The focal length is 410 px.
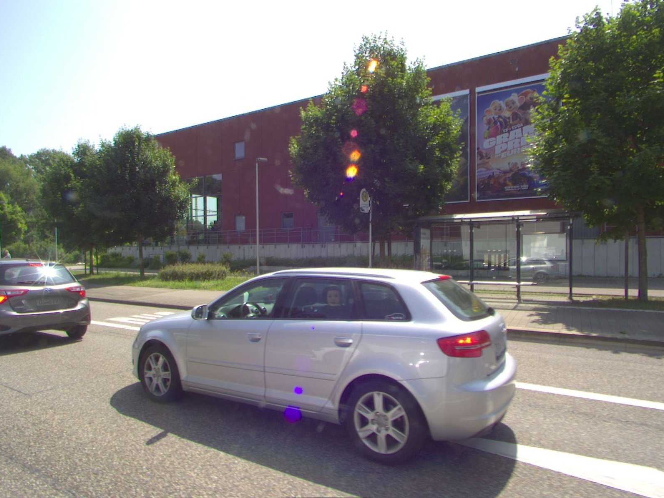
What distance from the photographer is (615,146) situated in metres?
10.1

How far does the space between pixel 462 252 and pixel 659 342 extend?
16132 millimetres

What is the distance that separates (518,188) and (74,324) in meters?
22.1

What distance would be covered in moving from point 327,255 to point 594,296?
17105 mm

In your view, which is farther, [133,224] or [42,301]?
[133,224]

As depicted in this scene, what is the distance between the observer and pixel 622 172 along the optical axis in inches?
395

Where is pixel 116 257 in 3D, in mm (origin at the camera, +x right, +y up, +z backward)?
(-18959, -755, -35417)

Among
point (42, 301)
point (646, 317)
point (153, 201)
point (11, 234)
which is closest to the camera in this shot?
point (42, 301)

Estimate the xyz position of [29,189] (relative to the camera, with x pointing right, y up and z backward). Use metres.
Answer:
(-57.84, 10.84, -76.76)

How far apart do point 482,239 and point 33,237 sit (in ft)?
283

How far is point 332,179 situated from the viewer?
41.8ft

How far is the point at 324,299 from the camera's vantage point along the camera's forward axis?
14.8 ft

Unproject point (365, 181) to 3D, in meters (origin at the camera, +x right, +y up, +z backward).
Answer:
(1.04, 2.00, -12.74)

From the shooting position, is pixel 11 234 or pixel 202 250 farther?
pixel 11 234

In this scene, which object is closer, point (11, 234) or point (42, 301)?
point (42, 301)

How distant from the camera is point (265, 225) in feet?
106

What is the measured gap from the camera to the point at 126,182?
21217 millimetres

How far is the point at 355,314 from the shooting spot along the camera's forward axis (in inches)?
161

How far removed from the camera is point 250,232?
108 ft

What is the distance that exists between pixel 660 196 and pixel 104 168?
907 inches

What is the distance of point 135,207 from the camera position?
22.0m

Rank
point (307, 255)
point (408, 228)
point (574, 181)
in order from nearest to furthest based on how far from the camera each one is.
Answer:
point (574, 181) → point (408, 228) → point (307, 255)

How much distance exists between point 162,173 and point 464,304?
72.3 feet
